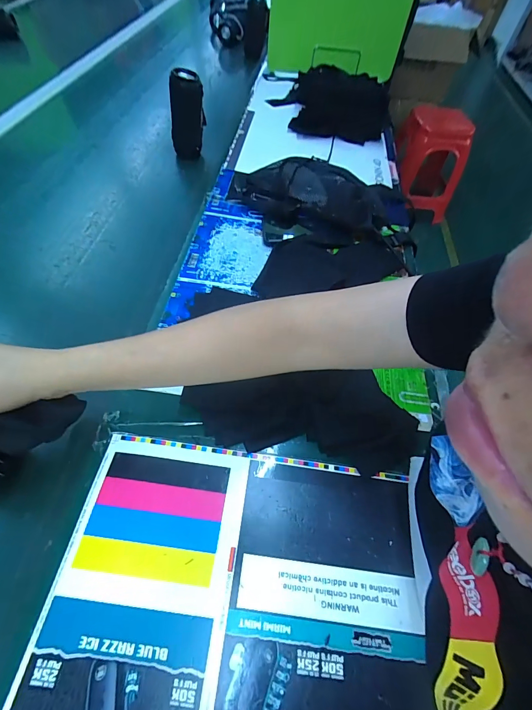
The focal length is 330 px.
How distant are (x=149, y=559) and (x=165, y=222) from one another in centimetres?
55.1

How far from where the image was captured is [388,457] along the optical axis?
14.77 inches

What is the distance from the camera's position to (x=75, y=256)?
54.1 centimetres

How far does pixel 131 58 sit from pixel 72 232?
2.209 ft

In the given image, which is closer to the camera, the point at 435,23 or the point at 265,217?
the point at 265,217

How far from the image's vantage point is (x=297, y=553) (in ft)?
1.044

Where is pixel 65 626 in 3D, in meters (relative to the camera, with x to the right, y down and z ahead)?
(-0.167, 0.227, 0.276)

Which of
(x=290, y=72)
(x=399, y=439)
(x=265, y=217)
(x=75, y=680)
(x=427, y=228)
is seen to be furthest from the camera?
(x=427, y=228)

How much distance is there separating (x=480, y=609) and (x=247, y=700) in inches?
7.67

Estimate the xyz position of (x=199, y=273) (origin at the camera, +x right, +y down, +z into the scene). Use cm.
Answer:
(-10.6, -12.9, 52.2)

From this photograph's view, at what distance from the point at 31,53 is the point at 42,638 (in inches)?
56.95

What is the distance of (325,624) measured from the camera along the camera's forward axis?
0.952ft

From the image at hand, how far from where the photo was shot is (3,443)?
0.965 feet

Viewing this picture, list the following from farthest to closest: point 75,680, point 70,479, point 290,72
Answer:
1. point 290,72
2. point 70,479
3. point 75,680

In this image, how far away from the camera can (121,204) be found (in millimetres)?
621

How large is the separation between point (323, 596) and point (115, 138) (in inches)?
37.29

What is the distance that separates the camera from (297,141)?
80.2cm

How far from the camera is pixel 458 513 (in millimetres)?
248

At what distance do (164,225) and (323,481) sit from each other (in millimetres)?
528

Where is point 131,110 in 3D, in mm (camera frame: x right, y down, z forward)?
(-325, -588, 795)

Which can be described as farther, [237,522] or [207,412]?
[207,412]

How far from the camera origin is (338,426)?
1.280 feet
